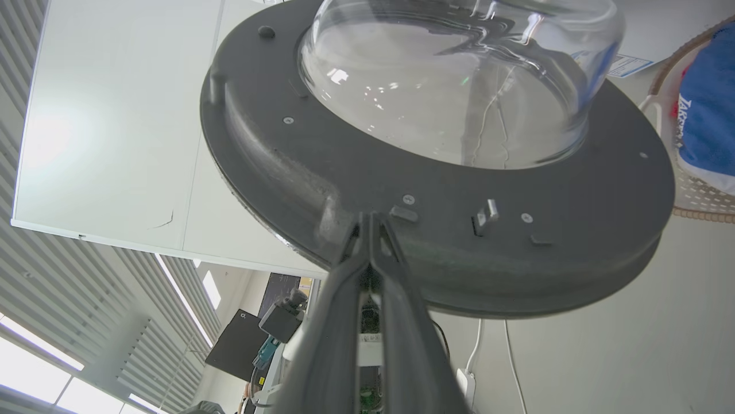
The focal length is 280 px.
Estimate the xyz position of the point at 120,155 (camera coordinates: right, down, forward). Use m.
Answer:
(-0.734, -0.143, 0.840)

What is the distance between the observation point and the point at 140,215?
0.856 metres

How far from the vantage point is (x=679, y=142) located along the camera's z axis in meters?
0.374

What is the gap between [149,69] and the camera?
82.0cm

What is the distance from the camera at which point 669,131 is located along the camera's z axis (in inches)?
15.16

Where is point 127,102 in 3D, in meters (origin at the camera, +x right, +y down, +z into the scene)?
(-0.702, -0.297, 0.824)

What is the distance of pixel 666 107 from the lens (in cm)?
38.6

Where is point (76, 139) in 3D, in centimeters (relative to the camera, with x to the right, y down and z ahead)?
(-87.3, -19.2, 83.1)

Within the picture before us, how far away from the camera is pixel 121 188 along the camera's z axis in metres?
0.850

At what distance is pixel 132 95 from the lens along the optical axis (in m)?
0.823

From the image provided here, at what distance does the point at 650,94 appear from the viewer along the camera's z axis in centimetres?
39.7

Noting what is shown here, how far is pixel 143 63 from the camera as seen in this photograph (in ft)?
2.686
